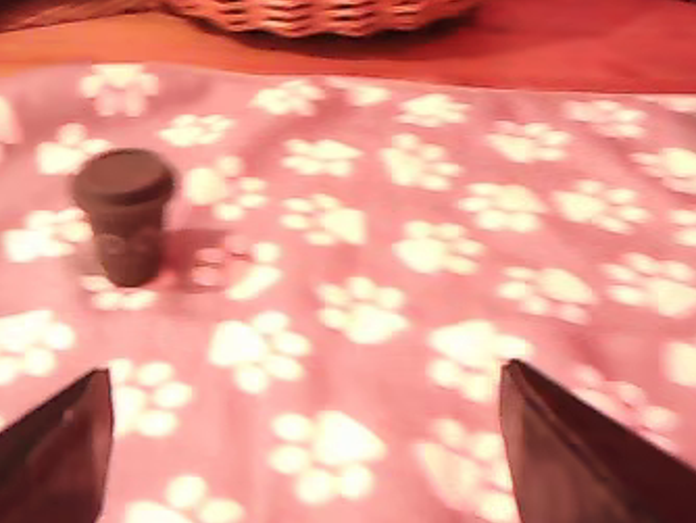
Compared with point (549, 353), point (374, 44) is farther from the lens by 173mm.
As for point (421, 165) and the paw-print cloth at (426, 305), the farther away is point (421, 165).
Relative to the camera, the coffee capsule at (123, 211) sits at a depth of 296mm.
The z-distance from the camera to point (403, 317) is 322mm.
The z-distance from the camera to point (134, 324) is 310mm.
Of point (311, 167) and point (659, 305), the one in front from the camera's view is point (659, 305).
